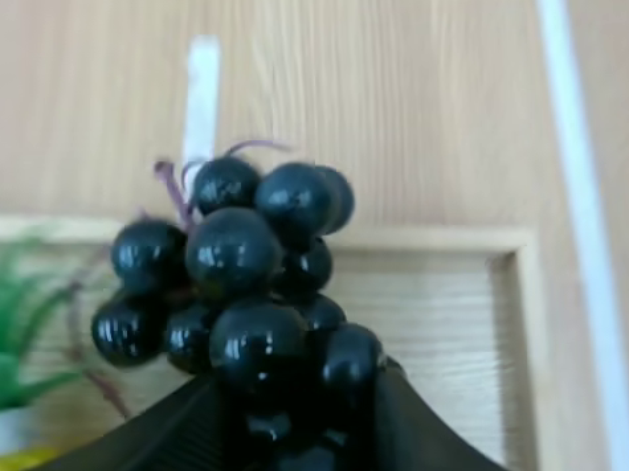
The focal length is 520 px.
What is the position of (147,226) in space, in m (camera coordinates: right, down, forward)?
(-0.043, -0.002, 0.136)

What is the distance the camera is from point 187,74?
0.764 ft

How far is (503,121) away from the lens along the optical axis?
0.738ft

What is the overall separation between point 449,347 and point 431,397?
0.020 metres

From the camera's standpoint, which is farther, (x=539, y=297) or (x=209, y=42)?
(x=209, y=42)

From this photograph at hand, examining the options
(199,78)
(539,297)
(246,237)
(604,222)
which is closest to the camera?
(246,237)

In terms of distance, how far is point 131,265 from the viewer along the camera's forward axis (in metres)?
0.133

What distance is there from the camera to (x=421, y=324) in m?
0.189

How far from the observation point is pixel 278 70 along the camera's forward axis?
23.3cm

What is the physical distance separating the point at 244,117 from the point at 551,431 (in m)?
0.172

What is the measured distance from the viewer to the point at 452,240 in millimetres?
185

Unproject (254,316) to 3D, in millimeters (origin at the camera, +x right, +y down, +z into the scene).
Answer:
(-13, 17, 111)

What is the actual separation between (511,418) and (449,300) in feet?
0.158

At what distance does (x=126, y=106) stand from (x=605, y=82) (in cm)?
21.7

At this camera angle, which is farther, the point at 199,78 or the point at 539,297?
the point at 199,78

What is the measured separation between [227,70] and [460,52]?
10.7cm

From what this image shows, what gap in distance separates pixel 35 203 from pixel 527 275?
19.3cm

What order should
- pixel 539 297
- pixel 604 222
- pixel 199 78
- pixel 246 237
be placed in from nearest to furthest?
pixel 246 237, pixel 539 297, pixel 604 222, pixel 199 78

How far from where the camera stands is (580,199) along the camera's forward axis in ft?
0.698

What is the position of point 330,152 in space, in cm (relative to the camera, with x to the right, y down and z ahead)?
(0.7, -3.5, 22.1)

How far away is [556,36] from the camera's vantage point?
0.783 ft

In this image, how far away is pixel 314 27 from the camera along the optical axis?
0.789 ft

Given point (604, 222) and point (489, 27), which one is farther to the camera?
point (489, 27)
